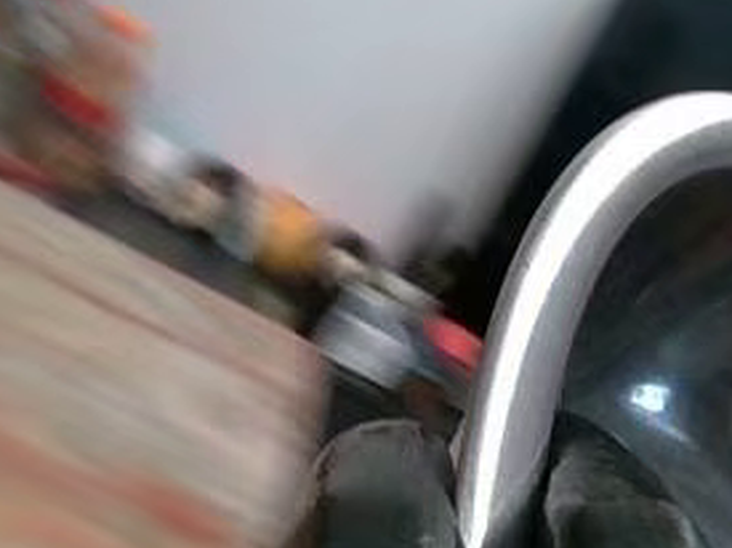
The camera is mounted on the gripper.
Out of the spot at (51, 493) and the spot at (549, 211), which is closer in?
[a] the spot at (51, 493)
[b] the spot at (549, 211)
[b] the spot at (549, 211)

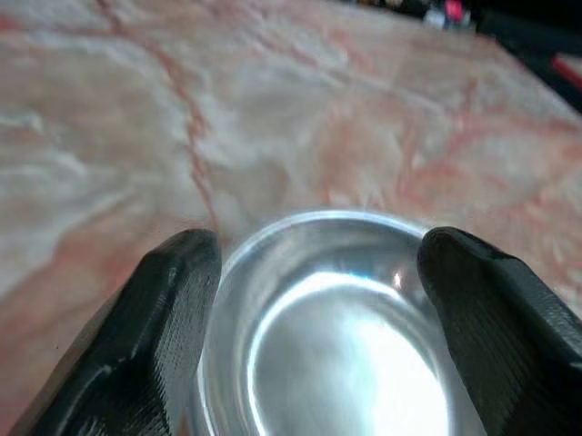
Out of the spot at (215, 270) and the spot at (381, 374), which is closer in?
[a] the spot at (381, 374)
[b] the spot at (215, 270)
[b] the spot at (215, 270)

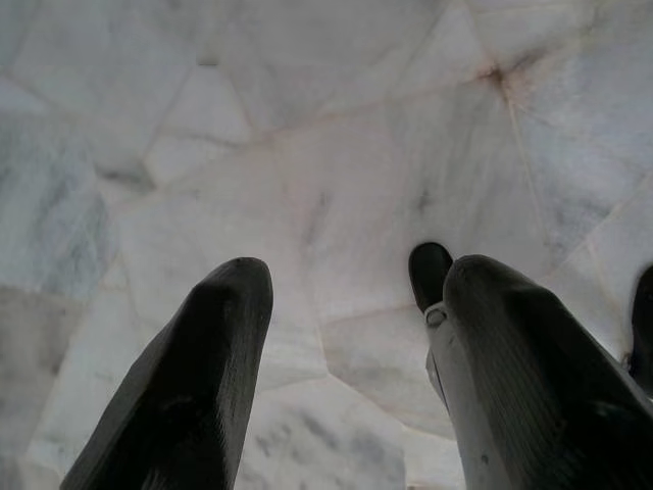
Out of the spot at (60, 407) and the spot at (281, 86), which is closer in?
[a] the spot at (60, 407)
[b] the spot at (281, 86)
[b] the spot at (281, 86)

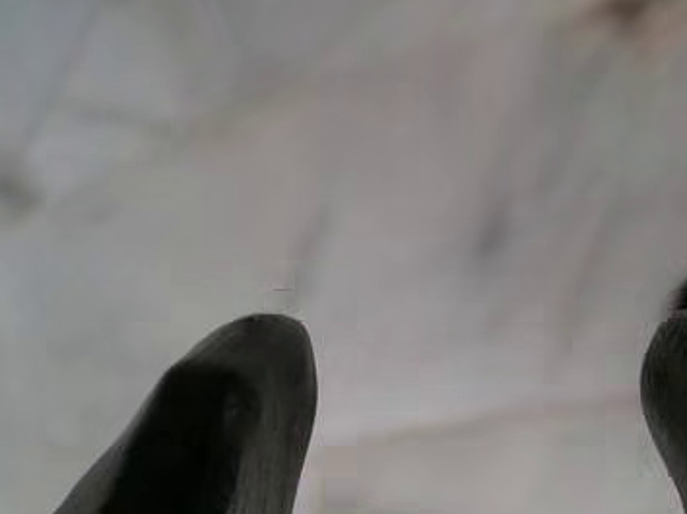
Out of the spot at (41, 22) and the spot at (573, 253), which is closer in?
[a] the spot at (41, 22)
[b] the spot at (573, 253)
[b] the spot at (573, 253)

